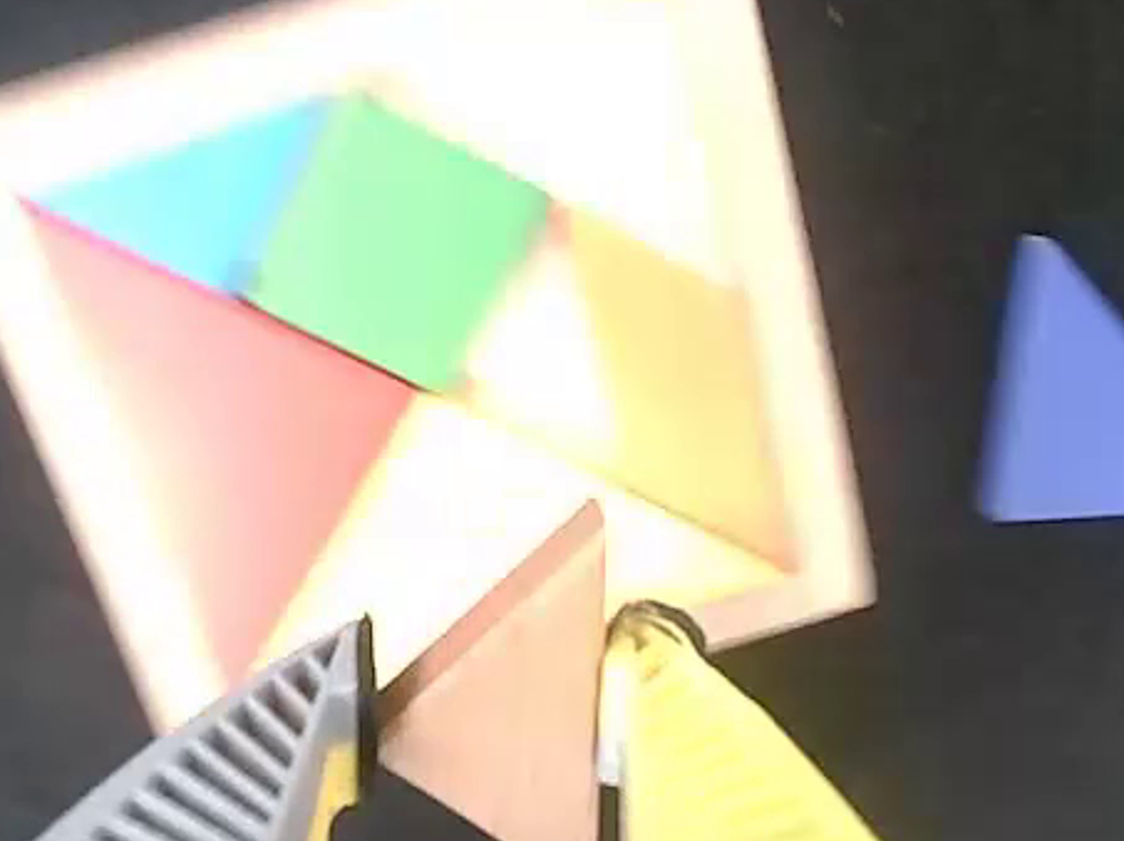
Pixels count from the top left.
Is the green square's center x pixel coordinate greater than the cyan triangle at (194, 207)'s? yes
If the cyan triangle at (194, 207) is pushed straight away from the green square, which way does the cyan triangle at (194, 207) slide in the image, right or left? left
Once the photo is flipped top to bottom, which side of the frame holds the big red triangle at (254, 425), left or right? left
